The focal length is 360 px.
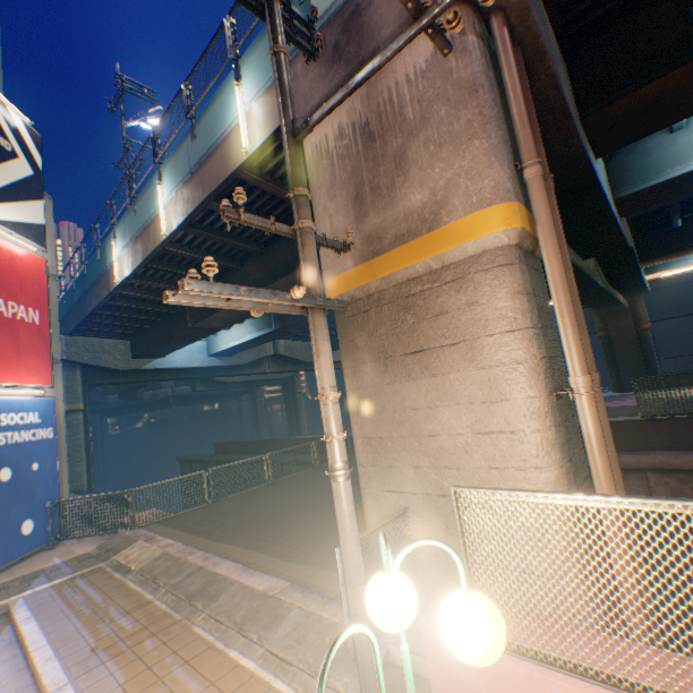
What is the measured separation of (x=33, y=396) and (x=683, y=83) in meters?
17.4

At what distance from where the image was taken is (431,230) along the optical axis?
16.0 ft

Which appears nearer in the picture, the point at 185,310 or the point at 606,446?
the point at 606,446

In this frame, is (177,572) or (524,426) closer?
(524,426)

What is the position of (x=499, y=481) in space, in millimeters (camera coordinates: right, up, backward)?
(1835, -1627, -4347)

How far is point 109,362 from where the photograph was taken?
2325 cm

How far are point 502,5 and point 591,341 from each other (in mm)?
41865

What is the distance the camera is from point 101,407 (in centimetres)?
6007

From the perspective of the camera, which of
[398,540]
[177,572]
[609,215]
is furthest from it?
[609,215]

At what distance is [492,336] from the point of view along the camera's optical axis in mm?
4417

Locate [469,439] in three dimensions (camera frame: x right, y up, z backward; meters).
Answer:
(1.55, -1.19, -4.60)

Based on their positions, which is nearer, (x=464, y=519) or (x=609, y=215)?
(x=464, y=519)

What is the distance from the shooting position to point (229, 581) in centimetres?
633

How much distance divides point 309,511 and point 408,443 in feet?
19.3

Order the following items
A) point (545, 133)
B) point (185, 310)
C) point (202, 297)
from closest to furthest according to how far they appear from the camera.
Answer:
point (202, 297) < point (545, 133) < point (185, 310)

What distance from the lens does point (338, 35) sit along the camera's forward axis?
233 inches

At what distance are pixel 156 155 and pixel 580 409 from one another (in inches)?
567

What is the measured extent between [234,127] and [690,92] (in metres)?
9.81

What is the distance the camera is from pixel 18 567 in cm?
924

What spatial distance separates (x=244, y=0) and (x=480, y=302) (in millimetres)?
4657

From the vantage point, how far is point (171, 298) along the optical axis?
9.63 ft

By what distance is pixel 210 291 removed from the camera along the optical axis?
287cm

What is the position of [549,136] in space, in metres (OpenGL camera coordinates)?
(3.63, 3.75, -6.58)
